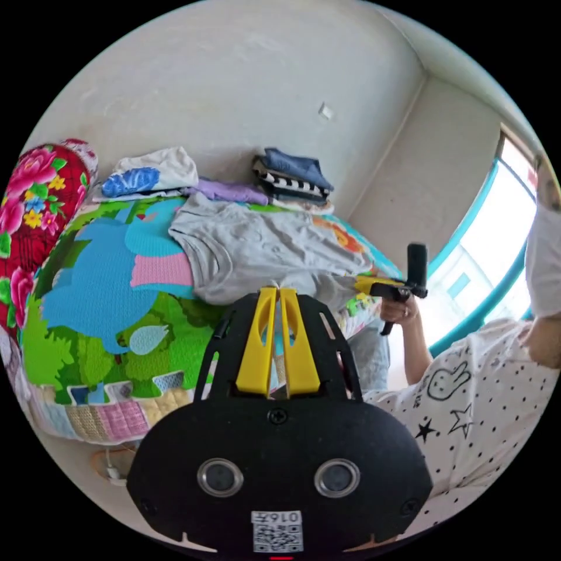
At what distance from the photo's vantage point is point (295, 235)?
761mm

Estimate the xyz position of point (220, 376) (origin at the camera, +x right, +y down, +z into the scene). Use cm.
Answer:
(-2.7, 3.9, 6.3)

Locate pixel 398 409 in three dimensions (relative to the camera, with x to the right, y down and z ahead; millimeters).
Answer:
(309, 328, 298)

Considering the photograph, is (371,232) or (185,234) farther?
(371,232)

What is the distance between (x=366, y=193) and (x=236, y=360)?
2.74m

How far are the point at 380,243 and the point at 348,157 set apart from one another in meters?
1.23

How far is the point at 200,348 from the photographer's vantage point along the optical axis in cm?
29.1

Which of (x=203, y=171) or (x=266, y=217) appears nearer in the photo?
(x=266, y=217)

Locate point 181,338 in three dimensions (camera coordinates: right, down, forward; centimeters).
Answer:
(-20.5, 10.5, 28.6)

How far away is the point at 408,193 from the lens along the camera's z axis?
1.62 m

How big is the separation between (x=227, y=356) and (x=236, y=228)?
639 mm

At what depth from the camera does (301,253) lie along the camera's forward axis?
658 mm

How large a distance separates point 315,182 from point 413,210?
5.429 ft

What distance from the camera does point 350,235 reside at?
1.17 m

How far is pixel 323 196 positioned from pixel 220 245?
948mm

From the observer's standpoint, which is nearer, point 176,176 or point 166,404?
point 166,404

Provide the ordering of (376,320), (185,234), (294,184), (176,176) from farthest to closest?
(294,184) → (376,320) → (176,176) → (185,234)

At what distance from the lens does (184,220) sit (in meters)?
0.54

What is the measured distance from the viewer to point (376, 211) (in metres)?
2.02

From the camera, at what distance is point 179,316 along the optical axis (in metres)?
0.31

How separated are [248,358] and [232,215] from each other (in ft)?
2.39

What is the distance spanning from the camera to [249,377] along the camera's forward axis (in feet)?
0.21

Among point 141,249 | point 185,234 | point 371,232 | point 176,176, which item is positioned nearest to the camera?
point 141,249
